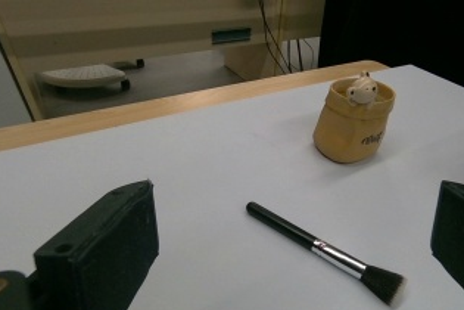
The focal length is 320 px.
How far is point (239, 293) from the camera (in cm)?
24.1
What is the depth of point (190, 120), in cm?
43.6
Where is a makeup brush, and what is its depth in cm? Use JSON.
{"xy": [385, 282], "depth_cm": 24.1}
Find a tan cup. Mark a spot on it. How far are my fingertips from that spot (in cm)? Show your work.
Where the fingertips would meet: at (288, 198), depth ~ 11.4 cm
Tan cup: at (348, 135), depth ~ 35.6 cm
Forward = object depth - fingertip depth = 35.6 - 11.4 = 24.2 cm
Right of the fingertips ~ 8.7 cm
Down from the fingertips ~ -5.4 cm
Straight-line distance = sqrt(forward**2 + right**2 + down**2) = sqrt(24.2**2 + 8.7**2 + (-5.4)**2) = 26.3 cm
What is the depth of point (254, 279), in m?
0.251
